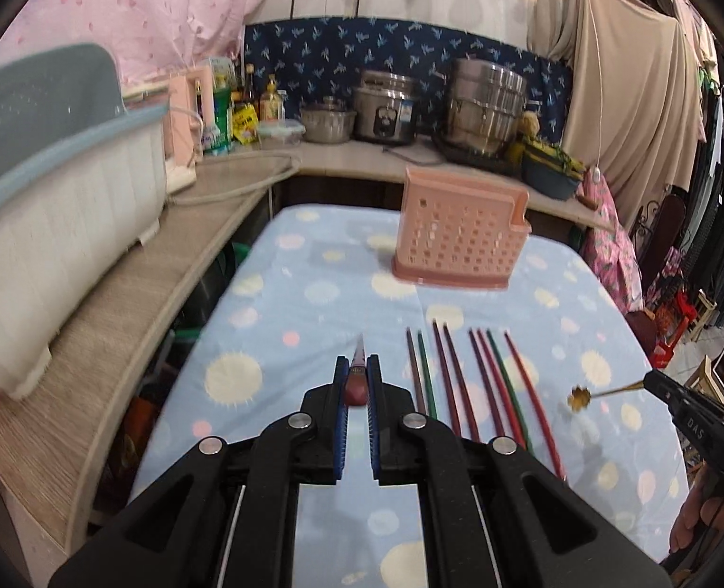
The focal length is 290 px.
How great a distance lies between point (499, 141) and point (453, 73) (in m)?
0.270

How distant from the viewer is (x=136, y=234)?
282 mm

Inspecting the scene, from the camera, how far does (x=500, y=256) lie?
0.379m

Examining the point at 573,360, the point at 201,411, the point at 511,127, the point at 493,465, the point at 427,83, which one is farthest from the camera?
the point at 427,83

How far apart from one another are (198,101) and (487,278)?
698 mm

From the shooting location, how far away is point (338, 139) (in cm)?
84.7

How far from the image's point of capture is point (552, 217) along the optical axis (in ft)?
2.660

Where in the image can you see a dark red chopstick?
(358, 365)

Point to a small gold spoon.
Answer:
[578, 399]

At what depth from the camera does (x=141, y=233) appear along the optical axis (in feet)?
0.990

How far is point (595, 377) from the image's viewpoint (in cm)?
28.8

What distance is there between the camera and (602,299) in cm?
41.9

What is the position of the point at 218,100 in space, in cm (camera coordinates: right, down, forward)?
(-38.8, -52.2, 59.0)

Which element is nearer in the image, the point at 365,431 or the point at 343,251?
the point at 365,431

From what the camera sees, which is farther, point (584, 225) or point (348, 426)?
point (584, 225)

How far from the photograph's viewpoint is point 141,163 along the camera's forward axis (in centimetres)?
24.0

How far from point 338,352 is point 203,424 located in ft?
0.519

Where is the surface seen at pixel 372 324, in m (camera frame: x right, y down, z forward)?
(0.013, 0.035, 0.339)

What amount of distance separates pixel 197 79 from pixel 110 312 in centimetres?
54.3
